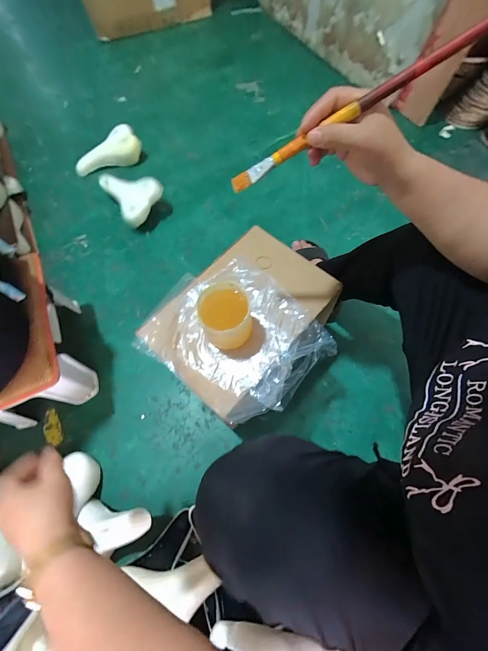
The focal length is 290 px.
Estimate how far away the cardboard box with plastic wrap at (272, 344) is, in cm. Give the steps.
Edges: (314, 265), (191, 392)
Real size ≈ 34.8 cm
Size in pixels = √((314 - 191)² + (392 - 265)²) = 177 px
Depth = focal length · real size / size in pixels = 290 · 34.8 / 177 = 57.0 cm
